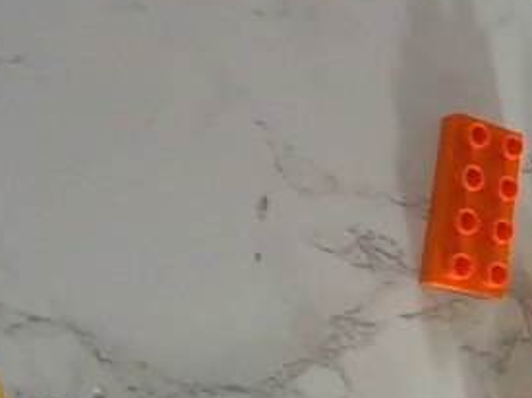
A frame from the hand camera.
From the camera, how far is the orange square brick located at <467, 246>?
Around 27.0 centimeters
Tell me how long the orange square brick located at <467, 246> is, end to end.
Around 6.1 centimeters
